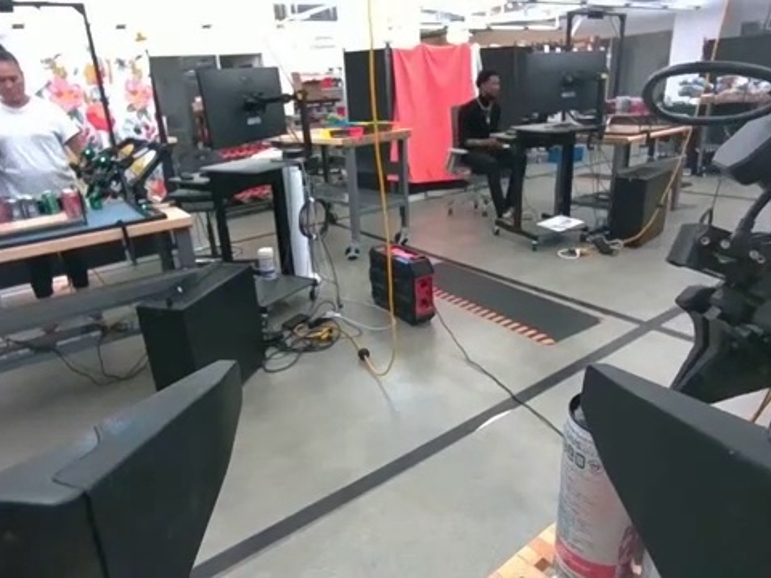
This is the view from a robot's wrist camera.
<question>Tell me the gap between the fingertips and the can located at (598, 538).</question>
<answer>0.319 meters.</answer>
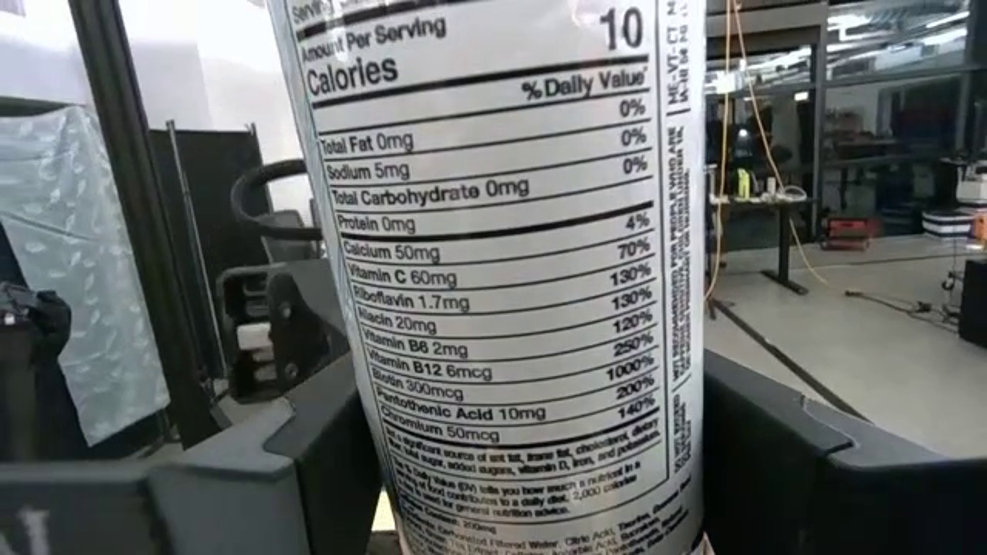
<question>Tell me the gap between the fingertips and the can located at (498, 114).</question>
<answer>0.066 meters.</answer>
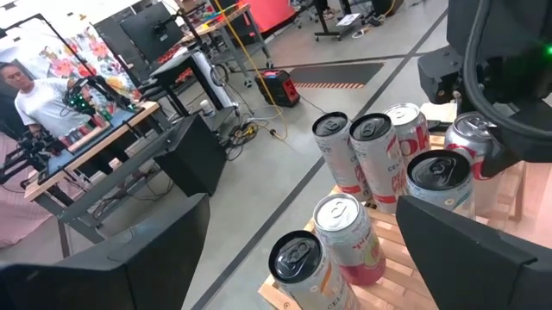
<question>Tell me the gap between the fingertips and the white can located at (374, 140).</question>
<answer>0.256 meters.</answer>
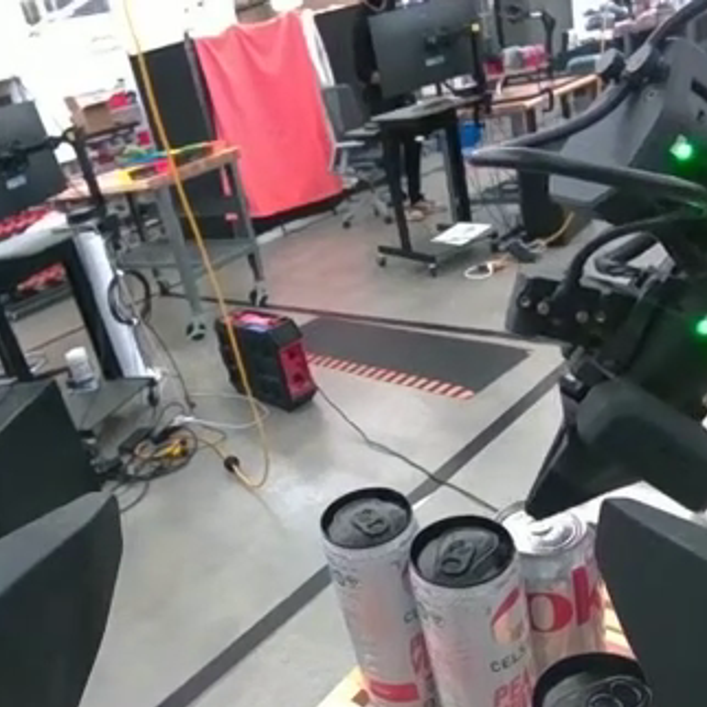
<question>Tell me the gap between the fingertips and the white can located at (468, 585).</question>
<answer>0.258 meters.</answer>
